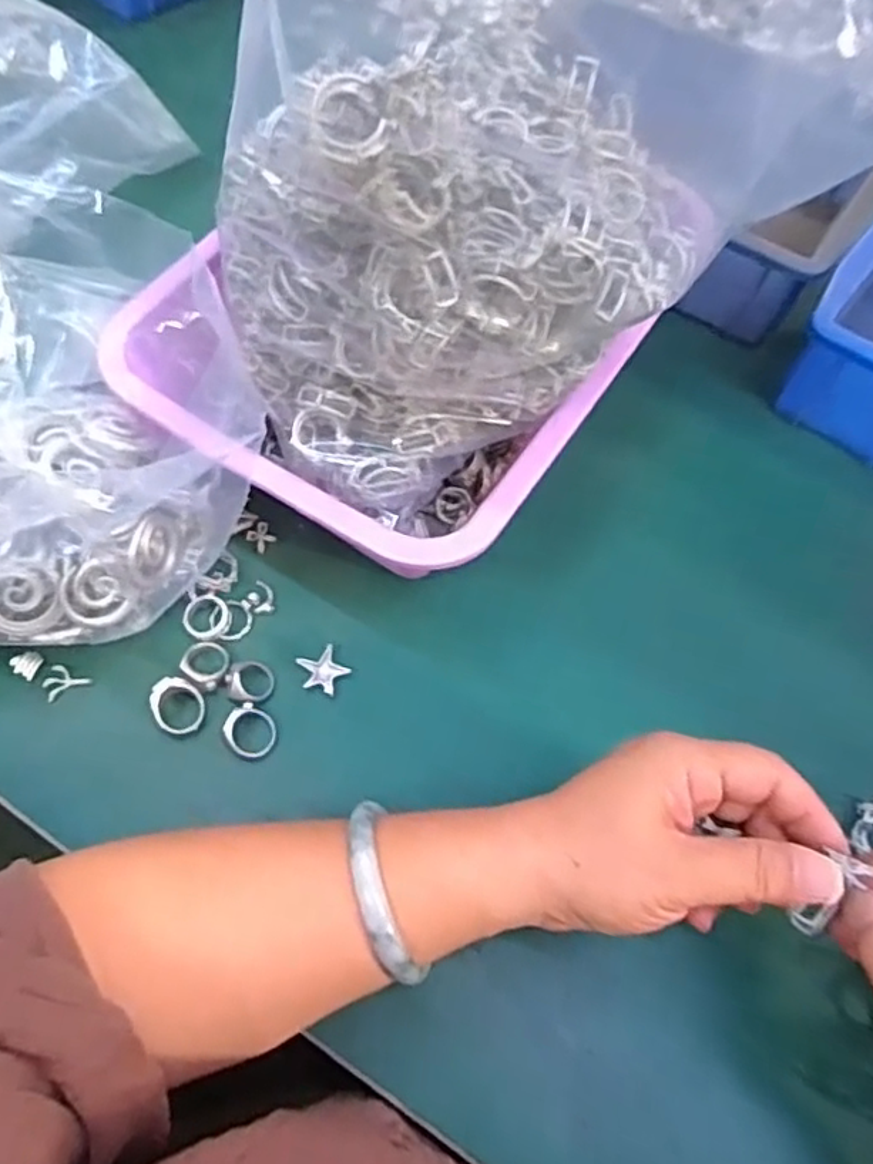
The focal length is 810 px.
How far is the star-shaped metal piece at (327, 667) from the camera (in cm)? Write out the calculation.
Endpoints: (303, 688), (350, 667)
True size ≈ 2.5 cm
Apparent size = √((350 − 303)² + (688 − 667)²) = 51 px
Depth = focal length × true size / apparent size = 810 × 2.5 / 51 = 39.7 cm
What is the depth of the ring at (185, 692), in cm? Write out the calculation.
Endpoints: (177, 676), (177, 737)
True size ≈ 2.9 cm
Apparent size = 737 − 676 = 61 px
Depth = focal length × true size / apparent size = 810 × 2.9 / 61 = 38.5 cm
